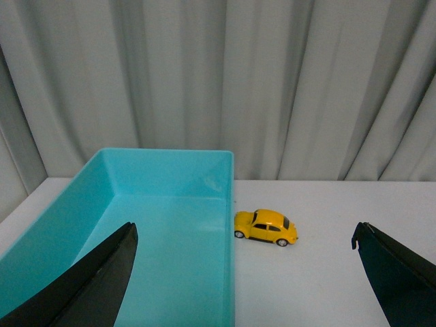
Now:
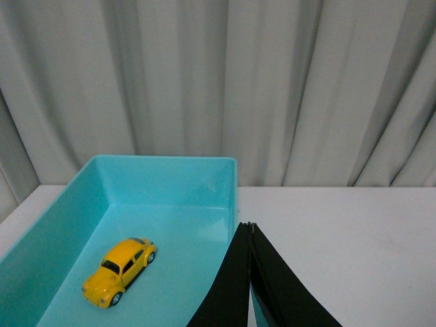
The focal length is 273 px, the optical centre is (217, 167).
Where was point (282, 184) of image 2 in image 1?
[276, 178]
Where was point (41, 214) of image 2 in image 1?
[54, 199]
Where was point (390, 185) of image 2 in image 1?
[378, 179]
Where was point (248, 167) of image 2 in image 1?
[244, 161]
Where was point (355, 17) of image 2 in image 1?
[342, 22]
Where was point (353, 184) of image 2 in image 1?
[344, 178]
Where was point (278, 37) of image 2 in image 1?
[271, 40]
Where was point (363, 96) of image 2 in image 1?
[350, 94]
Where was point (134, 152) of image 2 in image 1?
[138, 146]
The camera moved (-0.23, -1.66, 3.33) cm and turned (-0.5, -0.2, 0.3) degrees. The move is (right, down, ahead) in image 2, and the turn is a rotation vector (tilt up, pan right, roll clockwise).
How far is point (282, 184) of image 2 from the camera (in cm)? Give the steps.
In image 1: (276, 178)
Lens distortion: small
Without the rotation = (276, 178) rotated by (0.5, 0.2, -0.3) degrees = (277, 175)
Shift in y = 175 - 184 = -9 px, too small to triangulate
Estimated depth ≈ 55.8 cm
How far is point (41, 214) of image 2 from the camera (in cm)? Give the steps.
In image 1: (54, 199)
Lens distortion: small
Without the rotation = (54, 199) rotated by (0.5, 0.2, -0.3) degrees = (56, 197)
Shift in y = 197 - 214 = -17 px
Pixels from centre = 197 - 167 = 30 px
Depth = (focal length · move down - pixels from centre · move ahead) / shift = (273 · (-1.66) - 30 · 3.33) / (-17) = (-453.18 - 99.9) / (-17) = -553.08 / (-17) = 32.5 cm
